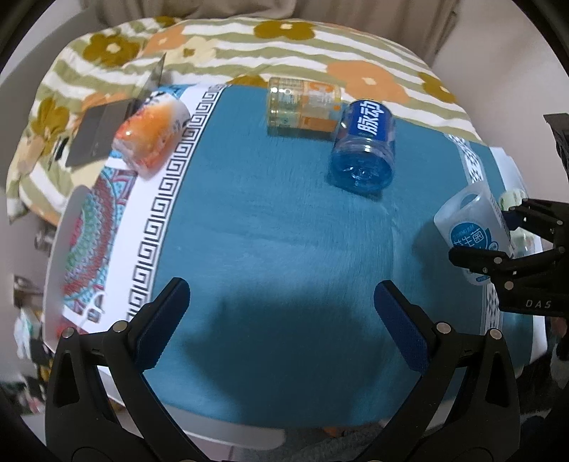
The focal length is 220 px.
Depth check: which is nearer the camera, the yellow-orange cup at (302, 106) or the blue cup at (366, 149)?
blue cup
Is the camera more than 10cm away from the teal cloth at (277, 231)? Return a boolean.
true
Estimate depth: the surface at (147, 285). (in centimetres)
17.4
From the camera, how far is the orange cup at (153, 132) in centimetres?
18.6
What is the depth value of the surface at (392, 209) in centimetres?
22.1
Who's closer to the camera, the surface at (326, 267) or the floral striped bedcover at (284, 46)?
surface at (326, 267)
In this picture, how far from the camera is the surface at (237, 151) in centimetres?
23.3
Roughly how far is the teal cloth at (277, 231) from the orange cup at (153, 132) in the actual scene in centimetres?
16.5
